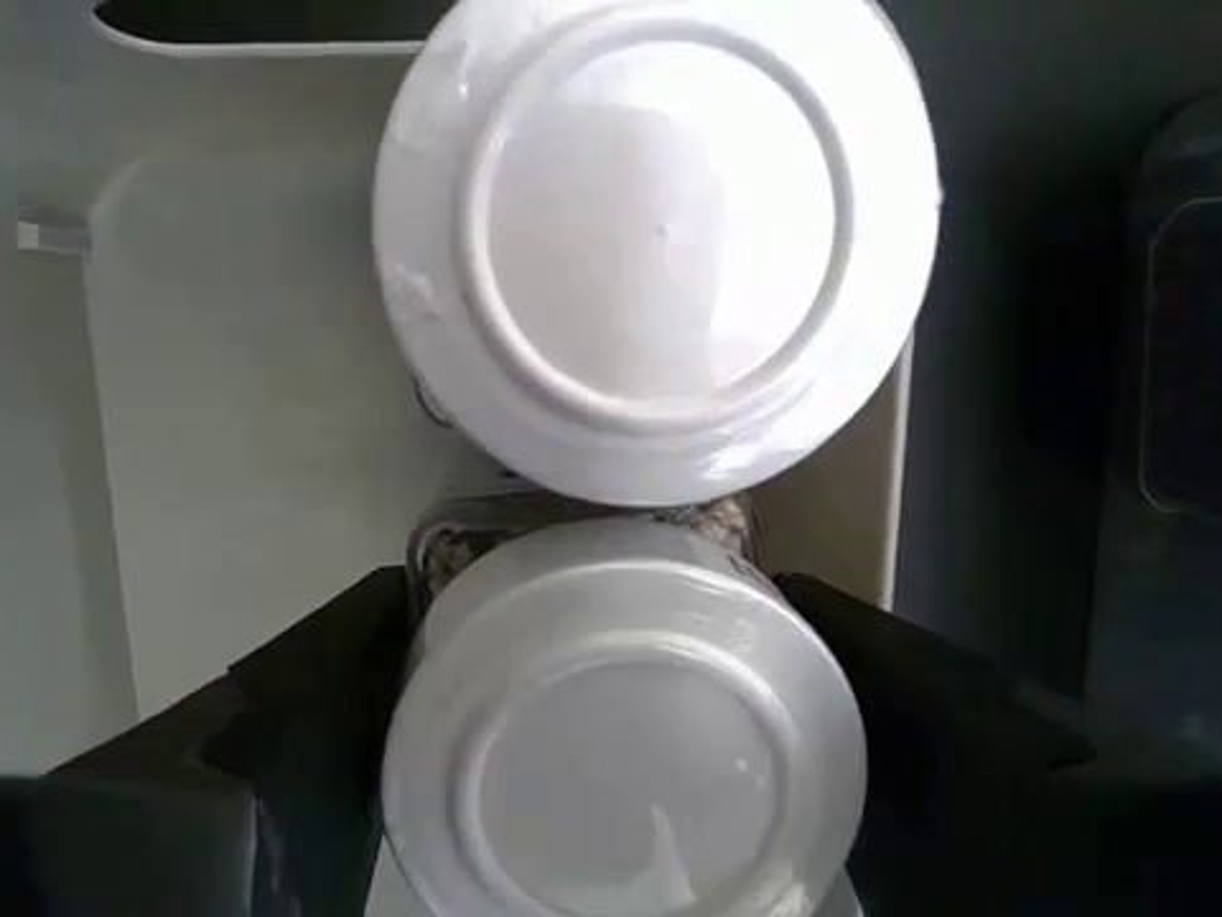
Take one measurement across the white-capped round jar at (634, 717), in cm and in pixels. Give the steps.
True size ≈ 4.4 cm
Endpoints: (395, 717), (859, 717)
Size in the image = 859 - 395 = 464 px
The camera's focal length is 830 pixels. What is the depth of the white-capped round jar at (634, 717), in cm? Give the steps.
Depth = focal length * true size / size in the image = 830 * 4.4 / 464 = 7.9 cm
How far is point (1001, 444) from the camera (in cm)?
18.9
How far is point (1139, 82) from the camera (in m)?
0.174
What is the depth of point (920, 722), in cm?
7.3
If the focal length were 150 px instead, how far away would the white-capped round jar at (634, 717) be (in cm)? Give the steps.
Depth = focal length * true size / size in the image = 150 * 4.4 / 464 = 1.4 cm
